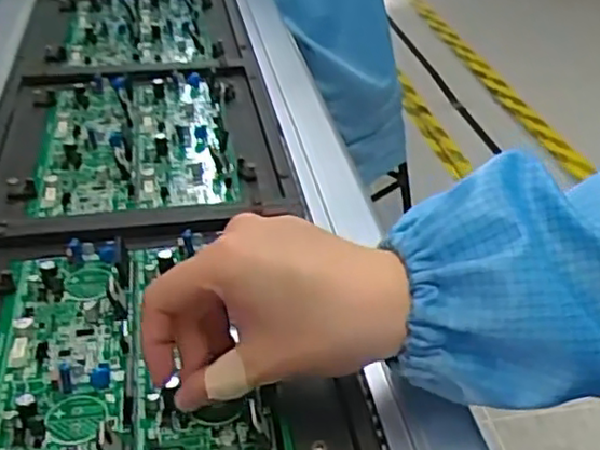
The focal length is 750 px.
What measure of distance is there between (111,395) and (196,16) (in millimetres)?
575

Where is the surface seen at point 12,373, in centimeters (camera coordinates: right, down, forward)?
(-15.3, 7.9, 40.5)

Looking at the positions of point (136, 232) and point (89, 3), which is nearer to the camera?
point (136, 232)

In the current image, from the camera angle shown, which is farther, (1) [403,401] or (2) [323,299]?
(1) [403,401]

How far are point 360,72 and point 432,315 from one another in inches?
45.22

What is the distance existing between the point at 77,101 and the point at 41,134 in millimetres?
49

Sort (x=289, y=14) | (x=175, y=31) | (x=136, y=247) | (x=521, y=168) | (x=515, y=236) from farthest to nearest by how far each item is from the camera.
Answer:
(x=289, y=14) → (x=175, y=31) → (x=136, y=247) → (x=521, y=168) → (x=515, y=236)

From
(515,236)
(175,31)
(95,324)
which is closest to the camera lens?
(515,236)

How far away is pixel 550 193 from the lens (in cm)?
35.9

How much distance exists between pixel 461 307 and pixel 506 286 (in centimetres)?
2.2

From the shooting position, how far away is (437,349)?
1.107 ft

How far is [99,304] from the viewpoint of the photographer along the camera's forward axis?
44.3cm

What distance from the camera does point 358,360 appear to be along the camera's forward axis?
1.130ft

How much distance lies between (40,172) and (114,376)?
0.24 metres

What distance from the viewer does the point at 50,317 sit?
444 mm

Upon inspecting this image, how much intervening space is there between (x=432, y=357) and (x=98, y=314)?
0.20 metres

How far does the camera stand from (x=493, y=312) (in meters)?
0.33

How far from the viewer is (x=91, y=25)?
84.8 cm

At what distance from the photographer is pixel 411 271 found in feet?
1.11

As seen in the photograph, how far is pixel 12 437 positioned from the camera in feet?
1.21

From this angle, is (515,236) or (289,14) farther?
(289,14)

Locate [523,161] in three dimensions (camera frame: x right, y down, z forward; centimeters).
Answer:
(11.0, -3.1, 36.6)

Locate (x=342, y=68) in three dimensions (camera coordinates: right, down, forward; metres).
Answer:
(0.080, -0.293, 1.402)
